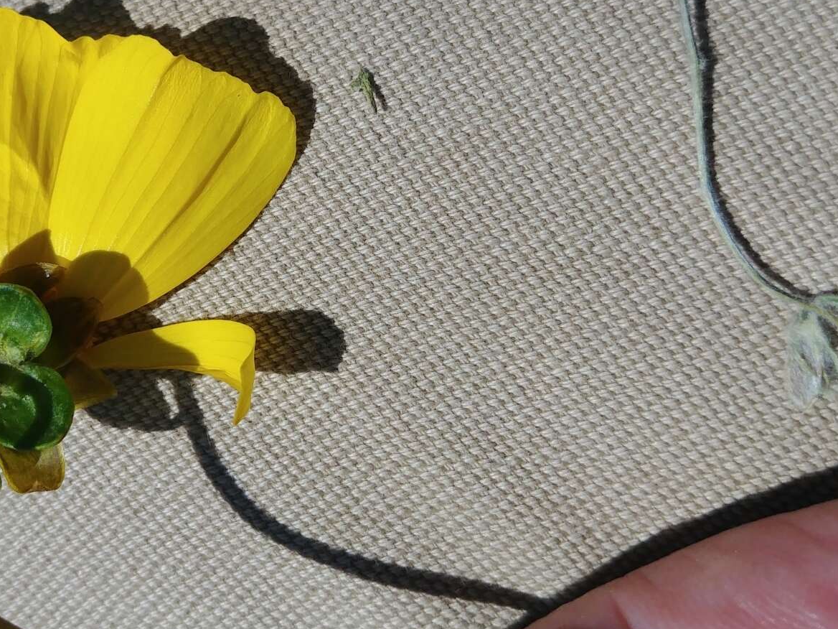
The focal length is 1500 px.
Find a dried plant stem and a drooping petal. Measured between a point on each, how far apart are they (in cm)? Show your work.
Dried plant stem: at (708, 150), depth ≈ 10.0 cm
Drooping petal: at (160, 174), depth ≈ 9.5 cm
Gap in the image plane ≈ 3.6 cm
Depth gap = 10.0 - 9.5 = 0.5 cm
Distance = sqrt(gap in the image plane^2 + depth gap^2) = sqrt(3.6^2 + 0.5^2) = 3.6 cm
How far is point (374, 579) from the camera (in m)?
0.105
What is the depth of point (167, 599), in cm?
10.7
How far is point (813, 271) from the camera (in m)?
0.099
